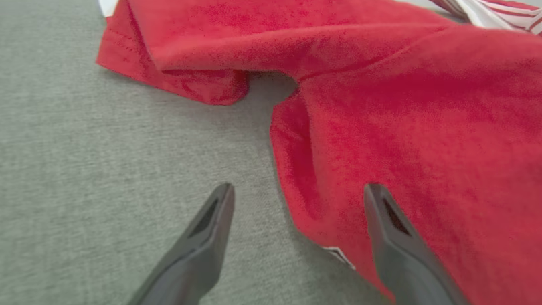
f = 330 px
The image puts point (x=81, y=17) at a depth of 21.8 centimeters.
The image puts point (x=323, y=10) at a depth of 15.1 centimeters.
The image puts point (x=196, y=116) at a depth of 15.5 centimeters.
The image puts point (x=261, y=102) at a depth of 17.0 centimeters.
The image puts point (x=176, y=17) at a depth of 14.8 centimeters.
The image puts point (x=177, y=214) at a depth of 11.8 centimeters.
